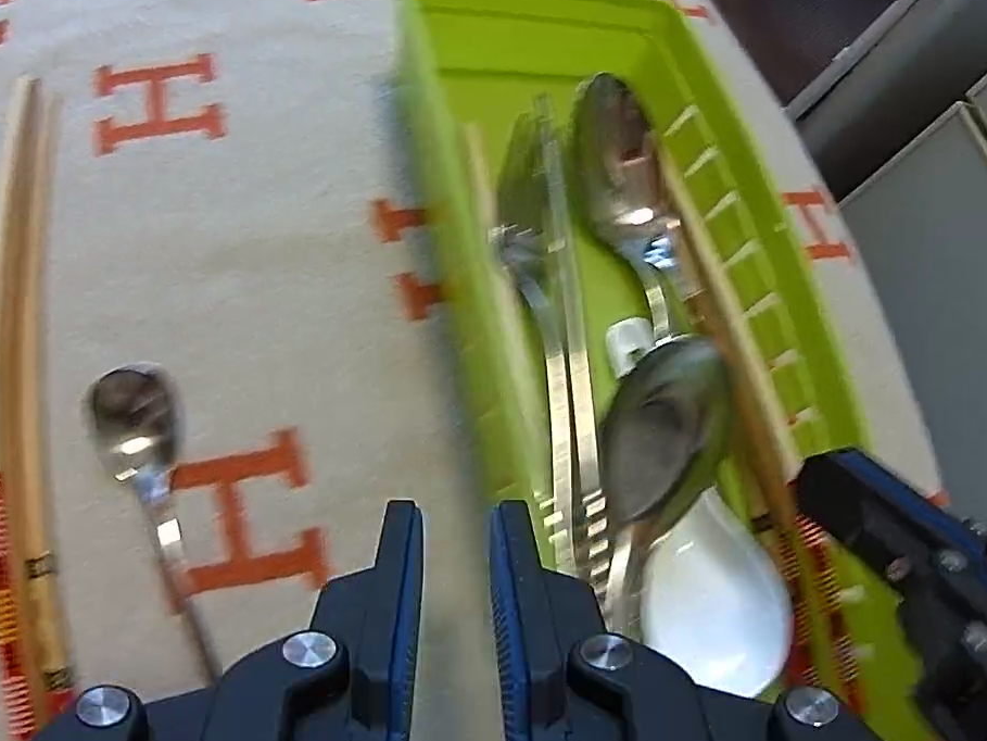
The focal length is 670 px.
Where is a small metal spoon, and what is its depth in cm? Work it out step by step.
Position in the image: (668, 421)
Edges: (610, 567), (705, 338)
Apparent size = √((705 − 610)² + (567 − 338)²) = 248 px
Real size ≈ 6.8 cm
Depth = focal length × real size / apparent size = 670 × 6.8 / 248 = 18.4 cm
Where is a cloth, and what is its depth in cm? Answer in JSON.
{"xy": [210, 150], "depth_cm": 21.0}
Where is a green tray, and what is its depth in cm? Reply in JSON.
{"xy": [488, 42], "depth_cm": 23.6}
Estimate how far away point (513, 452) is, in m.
0.16
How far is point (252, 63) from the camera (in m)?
0.23
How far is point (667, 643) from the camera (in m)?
0.17
